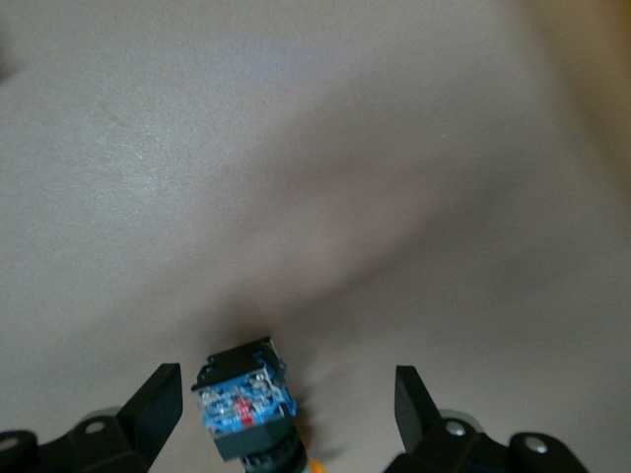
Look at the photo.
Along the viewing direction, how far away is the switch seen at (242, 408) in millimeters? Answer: 155 millimetres
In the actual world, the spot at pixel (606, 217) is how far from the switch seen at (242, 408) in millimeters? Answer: 186 millimetres
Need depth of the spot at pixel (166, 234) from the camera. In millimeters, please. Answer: 170 millimetres
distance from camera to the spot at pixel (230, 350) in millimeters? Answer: 181 millimetres
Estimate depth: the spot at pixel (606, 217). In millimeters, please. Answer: 177 millimetres
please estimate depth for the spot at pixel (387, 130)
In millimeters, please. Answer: 165 millimetres
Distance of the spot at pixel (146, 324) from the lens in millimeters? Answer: 179 millimetres
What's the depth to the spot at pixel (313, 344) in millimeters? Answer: 185 millimetres
